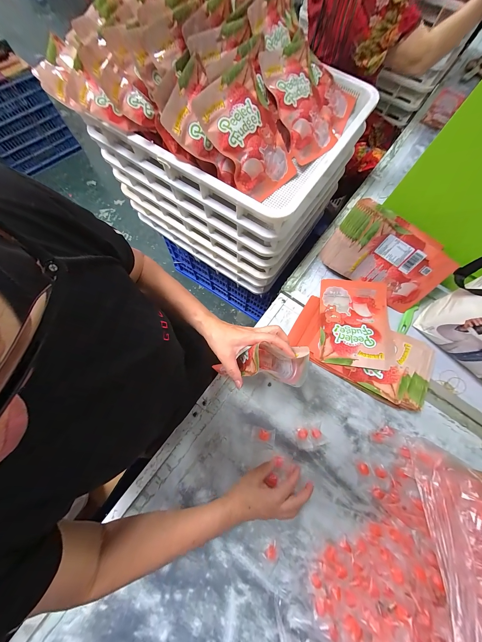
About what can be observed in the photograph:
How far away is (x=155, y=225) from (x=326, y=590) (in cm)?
108.8

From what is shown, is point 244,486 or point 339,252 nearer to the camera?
point 244,486

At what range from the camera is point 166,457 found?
0.465 metres

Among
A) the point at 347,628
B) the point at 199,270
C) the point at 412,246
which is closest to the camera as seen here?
the point at 347,628

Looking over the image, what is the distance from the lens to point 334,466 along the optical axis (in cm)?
47.4

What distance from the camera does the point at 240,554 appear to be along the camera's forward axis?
1.375ft

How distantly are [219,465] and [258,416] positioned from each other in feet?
0.433

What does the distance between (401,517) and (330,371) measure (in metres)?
0.298

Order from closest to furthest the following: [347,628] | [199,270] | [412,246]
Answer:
[347,628] → [412,246] → [199,270]

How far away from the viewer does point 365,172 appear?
0.826m

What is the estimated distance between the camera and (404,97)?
884 mm

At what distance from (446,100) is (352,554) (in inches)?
56.70

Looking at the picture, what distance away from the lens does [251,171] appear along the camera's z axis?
46.5 centimetres

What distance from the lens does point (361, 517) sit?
44.2 centimetres

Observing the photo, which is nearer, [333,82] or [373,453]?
[373,453]

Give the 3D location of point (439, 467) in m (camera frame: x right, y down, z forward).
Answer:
(0.401, 0.297, 0.435)

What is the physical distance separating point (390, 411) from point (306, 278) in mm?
388

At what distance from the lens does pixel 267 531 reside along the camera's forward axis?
1.423 feet

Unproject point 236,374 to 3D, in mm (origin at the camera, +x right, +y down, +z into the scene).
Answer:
(-8, 87, 351)

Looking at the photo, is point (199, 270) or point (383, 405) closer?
point (383, 405)

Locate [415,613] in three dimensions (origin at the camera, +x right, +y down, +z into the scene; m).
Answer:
(0.300, 0.504, 0.372)

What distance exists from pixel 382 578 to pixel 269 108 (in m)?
0.946

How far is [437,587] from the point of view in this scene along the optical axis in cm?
38.3
